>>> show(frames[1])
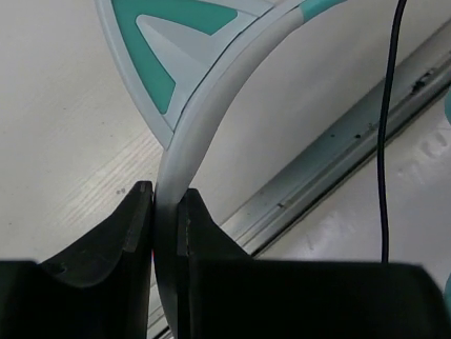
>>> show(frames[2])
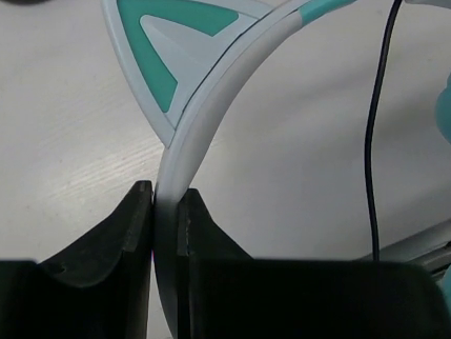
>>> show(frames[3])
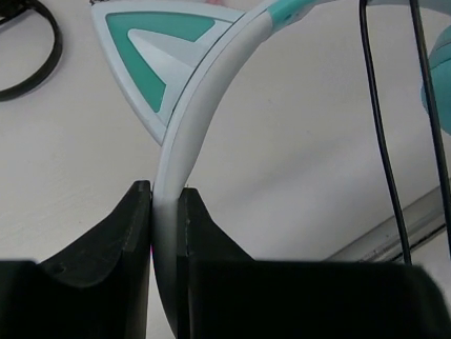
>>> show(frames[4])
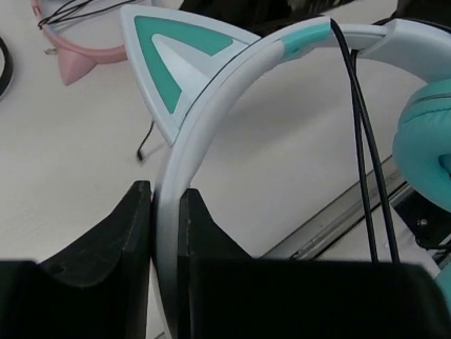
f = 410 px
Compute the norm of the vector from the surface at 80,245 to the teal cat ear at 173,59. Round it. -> Roughly 9 cm
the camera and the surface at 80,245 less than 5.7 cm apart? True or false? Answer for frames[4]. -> False
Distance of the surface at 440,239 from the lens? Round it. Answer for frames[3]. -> Roughly 51 cm
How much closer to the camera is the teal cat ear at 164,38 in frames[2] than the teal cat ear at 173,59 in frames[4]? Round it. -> 3 cm
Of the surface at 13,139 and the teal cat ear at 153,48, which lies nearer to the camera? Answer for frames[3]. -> The teal cat ear at 153,48
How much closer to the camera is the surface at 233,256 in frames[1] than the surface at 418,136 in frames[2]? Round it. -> 30 cm
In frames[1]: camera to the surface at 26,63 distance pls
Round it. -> Roughly 36 cm
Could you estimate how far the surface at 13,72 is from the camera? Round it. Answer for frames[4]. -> Roughly 52 cm
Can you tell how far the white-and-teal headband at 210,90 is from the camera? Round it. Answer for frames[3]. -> Roughly 13 cm
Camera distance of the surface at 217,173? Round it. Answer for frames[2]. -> Roughly 39 cm
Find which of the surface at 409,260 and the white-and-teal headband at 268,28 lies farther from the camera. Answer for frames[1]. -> The surface at 409,260
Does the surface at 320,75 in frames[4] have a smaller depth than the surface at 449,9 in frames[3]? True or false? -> False
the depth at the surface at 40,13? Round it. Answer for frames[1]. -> Roughly 36 cm
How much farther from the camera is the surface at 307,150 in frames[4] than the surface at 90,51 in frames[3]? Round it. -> 8 cm
